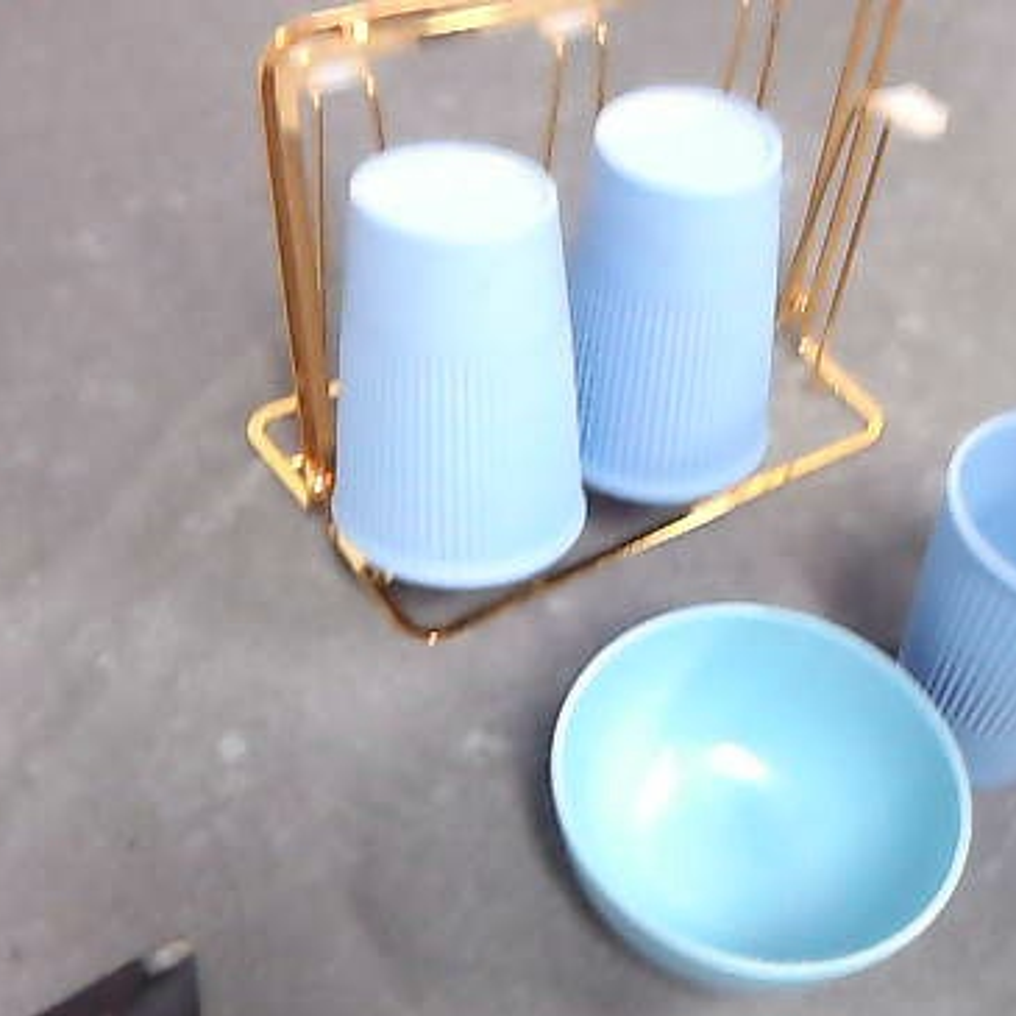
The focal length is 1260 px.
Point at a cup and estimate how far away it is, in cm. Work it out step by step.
Location: (460, 494)
Edge pixels: (457, 143), (457, 588)
Apparent span = 588 − 143 = 445 px
Actual span ≈ 12.6 cm
Depth = focal length × actual span ÷ apparent span = 1260 × 12.6 ÷ 445 = 35.7 cm
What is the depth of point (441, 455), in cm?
35.9
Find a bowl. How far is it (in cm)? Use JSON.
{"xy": [755, 780], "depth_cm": 40.7}
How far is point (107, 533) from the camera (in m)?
0.446
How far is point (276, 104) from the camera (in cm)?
33.5
